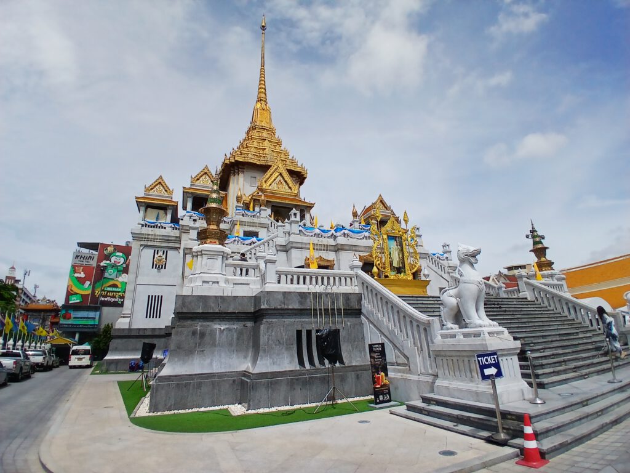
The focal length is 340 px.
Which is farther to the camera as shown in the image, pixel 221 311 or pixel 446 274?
pixel 446 274

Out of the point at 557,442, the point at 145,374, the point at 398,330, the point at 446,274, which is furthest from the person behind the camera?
the point at 446,274

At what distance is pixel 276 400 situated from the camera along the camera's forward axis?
9.14 metres

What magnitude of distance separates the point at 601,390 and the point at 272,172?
34847 mm

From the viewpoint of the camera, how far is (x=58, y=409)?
10648 millimetres

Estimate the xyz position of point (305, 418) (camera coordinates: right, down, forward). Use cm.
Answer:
(-22, 421, 798)

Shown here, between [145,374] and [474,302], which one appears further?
[145,374]

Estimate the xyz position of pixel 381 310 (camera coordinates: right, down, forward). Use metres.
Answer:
(2.01, 2.25, 10.46)

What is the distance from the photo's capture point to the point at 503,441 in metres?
5.48

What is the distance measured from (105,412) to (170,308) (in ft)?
54.1

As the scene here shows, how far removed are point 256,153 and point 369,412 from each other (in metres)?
39.9

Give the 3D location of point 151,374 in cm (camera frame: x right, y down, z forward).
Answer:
(-853, 716, 1794)

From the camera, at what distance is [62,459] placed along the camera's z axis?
5.73m

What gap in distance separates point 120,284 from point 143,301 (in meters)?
26.3

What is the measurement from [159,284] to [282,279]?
60.7ft

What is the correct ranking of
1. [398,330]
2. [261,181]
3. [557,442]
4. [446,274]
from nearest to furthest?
1. [557,442]
2. [398,330]
3. [446,274]
4. [261,181]

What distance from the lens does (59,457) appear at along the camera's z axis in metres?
5.78

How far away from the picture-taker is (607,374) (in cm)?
872

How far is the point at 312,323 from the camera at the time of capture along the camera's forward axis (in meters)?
10.6

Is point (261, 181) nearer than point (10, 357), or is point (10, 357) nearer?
point (10, 357)

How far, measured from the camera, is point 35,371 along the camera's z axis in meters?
25.6

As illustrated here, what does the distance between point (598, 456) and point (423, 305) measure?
7.96 m

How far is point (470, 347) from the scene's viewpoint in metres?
7.07
